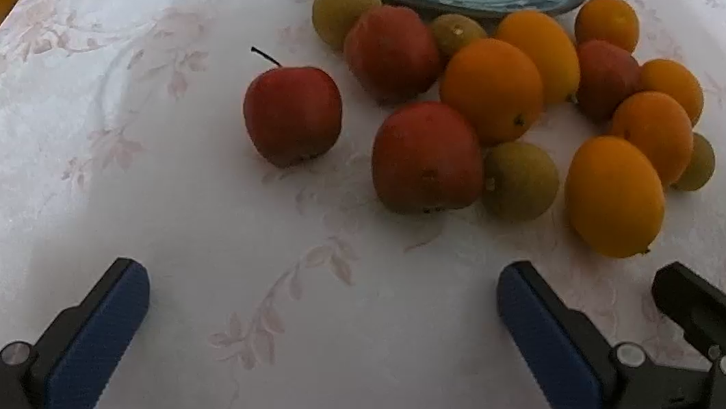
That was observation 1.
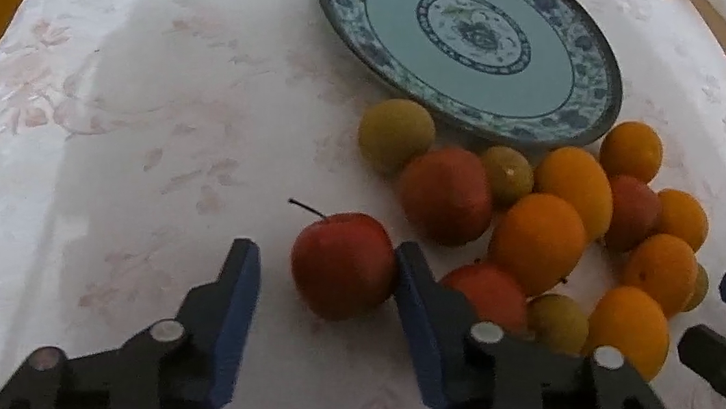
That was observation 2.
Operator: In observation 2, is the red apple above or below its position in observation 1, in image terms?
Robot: Below.
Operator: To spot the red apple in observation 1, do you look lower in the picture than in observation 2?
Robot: No.
